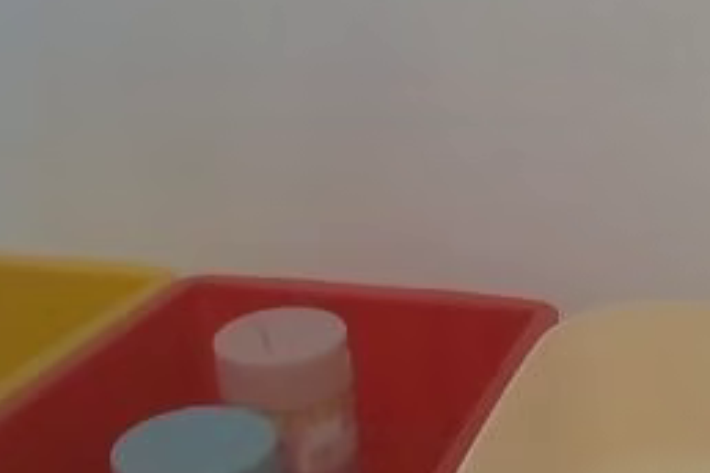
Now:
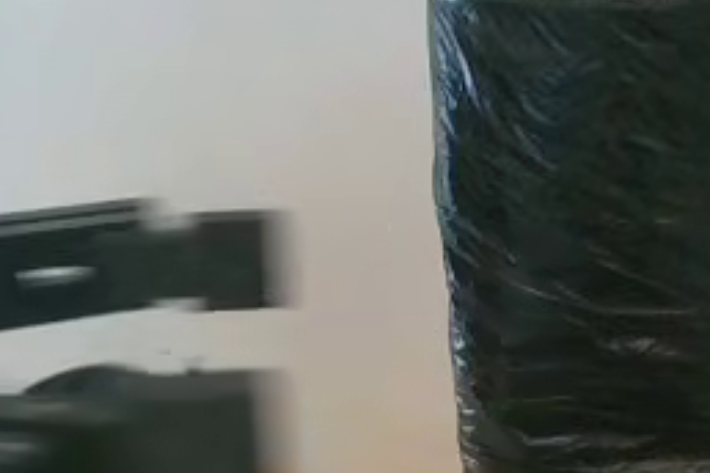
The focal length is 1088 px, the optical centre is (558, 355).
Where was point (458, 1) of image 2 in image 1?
moved
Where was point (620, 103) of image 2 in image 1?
moved
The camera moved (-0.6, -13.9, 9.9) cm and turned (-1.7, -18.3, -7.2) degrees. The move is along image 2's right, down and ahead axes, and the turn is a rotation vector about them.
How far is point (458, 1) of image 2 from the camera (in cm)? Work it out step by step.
Same point in image 1: it moved, so can't triangulate
Depth ≈ 11.3 cm
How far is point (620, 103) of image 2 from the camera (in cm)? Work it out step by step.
Same point in image 1: it moved, so can't triangulate
Depth ≈ 11.0 cm
